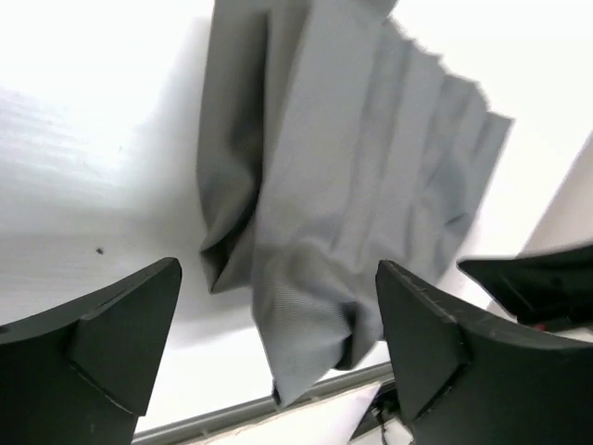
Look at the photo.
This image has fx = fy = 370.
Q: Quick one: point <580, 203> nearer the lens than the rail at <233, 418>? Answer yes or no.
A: No.
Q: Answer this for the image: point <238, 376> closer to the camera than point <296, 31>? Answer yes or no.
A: No.
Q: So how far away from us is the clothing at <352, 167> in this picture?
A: 20.7 cm.
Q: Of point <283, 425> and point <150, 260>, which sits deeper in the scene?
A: Point <283, 425>.
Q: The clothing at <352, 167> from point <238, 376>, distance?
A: 21.9 cm.
